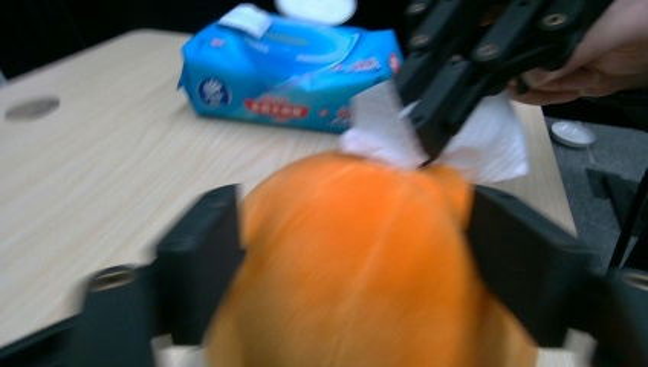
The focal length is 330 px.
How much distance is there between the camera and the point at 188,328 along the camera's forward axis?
0.218ft

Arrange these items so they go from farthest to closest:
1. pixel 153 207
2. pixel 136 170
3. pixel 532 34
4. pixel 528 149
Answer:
1. pixel 528 149
2. pixel 136 170
3. pixel 153 207
4. pixel 532 34

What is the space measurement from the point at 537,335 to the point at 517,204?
3.0 centimetres

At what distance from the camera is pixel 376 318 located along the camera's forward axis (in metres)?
0.090

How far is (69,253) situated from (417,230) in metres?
0.227

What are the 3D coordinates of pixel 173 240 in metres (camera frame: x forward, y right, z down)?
(0.065, -0.030, 0.011)

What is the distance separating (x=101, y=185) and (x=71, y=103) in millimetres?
167

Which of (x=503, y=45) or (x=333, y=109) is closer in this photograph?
(x=503, y=45)

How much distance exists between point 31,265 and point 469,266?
25.4cm

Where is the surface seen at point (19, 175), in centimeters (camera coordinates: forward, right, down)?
(27.1, -25.1, -0.7)

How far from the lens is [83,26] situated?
1221 millimetres

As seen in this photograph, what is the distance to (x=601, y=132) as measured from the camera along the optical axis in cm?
139.7

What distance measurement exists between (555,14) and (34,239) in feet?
1.023

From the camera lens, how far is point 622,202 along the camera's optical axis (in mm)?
1092

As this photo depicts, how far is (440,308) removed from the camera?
89 mm

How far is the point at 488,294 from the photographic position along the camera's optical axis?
3.45 inches

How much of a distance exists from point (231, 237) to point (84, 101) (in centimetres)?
38.5

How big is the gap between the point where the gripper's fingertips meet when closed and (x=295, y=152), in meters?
0.186

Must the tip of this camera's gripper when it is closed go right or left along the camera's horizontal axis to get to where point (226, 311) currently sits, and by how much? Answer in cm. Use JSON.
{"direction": "left", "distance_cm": 3.7}

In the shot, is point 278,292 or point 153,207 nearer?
point 278,292

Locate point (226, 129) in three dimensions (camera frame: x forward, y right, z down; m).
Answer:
(0.319, -0.093, -0.053)

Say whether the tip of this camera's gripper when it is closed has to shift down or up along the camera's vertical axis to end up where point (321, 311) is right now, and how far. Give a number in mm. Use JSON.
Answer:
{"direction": "down", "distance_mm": 28}

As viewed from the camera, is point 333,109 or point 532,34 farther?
point 333,109

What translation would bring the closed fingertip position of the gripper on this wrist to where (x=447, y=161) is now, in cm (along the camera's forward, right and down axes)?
(3.7, 4.6, -1.8)

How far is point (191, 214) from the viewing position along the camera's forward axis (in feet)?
0.251

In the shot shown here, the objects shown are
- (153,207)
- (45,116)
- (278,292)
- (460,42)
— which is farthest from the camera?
(45,116)

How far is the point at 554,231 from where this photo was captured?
68 mm
